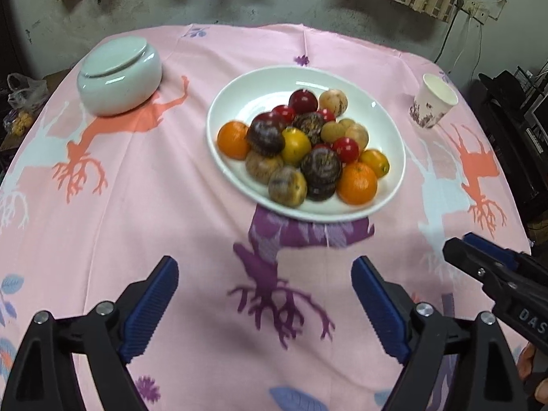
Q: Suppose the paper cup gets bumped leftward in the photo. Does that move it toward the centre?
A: yes
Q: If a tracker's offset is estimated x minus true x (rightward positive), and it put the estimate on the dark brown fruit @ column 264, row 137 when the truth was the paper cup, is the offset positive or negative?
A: negative
